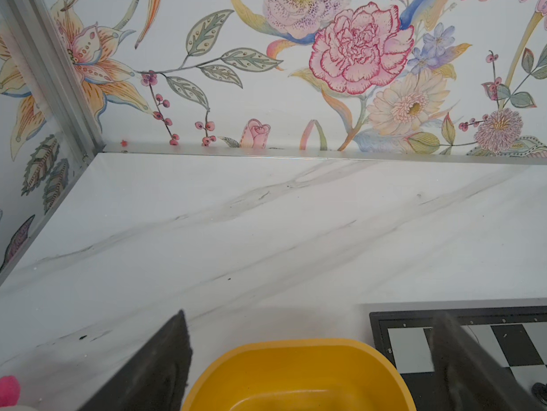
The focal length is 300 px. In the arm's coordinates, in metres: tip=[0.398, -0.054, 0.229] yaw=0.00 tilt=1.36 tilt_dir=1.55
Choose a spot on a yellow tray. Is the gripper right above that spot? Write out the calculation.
Yellow tray: at (308, 381)
Spot straight below the gripper: below the picture
Offset right in the picture ≈ 0.016 m
Offset up in the picture ≈ 0.051 m
Picture right, in the arm's axes = (cos(yaw), sin(yaw)) = (cos(0.00), sin(0.00)) = (1.000, 0.000)
Picture up, in the arm's axes = (-sin(yaw), cos(yaw)) = (0.000, 1.000)
Move = offset right · picture right + offset up · picture up = 0.016 · (1.000, 0.000) + 0.051 · (0.000, 1.000) = (0.016, 0.051) m
Goal = tip + move = (0.398, -0.054) + (0.016, 0.051) = (0.414, -0.003) m
Distance to move = √(0.016² + 0.051²) = 0.053 m
Lined up (within 0.02 m)? 0.053 ≥ 0.02, so no
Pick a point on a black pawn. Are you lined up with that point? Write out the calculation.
Black pawn: at (544, 392)
Spot straight below the gripper: below the picture
Offset right in the picture ≈ 0.221 m
Offset up in the picture ≈ 0.041 m
Picture right, in the arm's axes = (cos(yaw), sin(yaw)) = (cos(0.00), sin(0.00)) = (1.000, 0.000)
Picture up, in the arm's axes = (-sin(yaw), cos(yaw)) = (0.000, 1.000)
Move = offset right · picture right + offset up · picture up = 0.221 · (1.000, 0.000) + 0.041 · (0.000, 1.000) = (0.221, 0.041) m
Goal = tip + move = (0.398, -0.054) + (0.221, 0.041) = (0.619, -0.013) m
Distance to move = √(0.221² + 0.041²) = 0.225 m
Lined up (within 0.02 m)? 0.225 ≥ 0.02, so no
